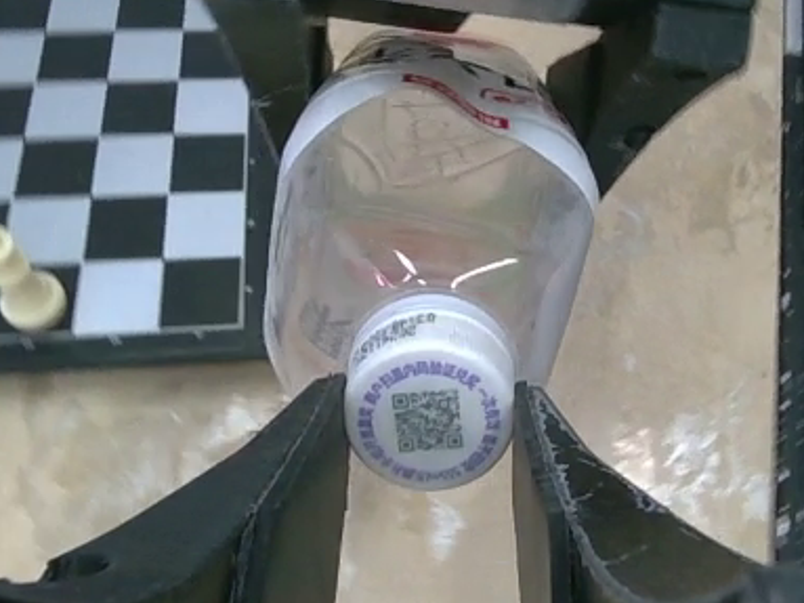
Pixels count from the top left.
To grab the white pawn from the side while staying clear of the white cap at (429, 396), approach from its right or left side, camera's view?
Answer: left
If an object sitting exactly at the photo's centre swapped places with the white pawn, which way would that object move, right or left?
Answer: left
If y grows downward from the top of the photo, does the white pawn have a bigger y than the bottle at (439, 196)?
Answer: yes
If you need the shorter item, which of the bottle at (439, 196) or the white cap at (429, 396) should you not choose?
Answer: the bottle
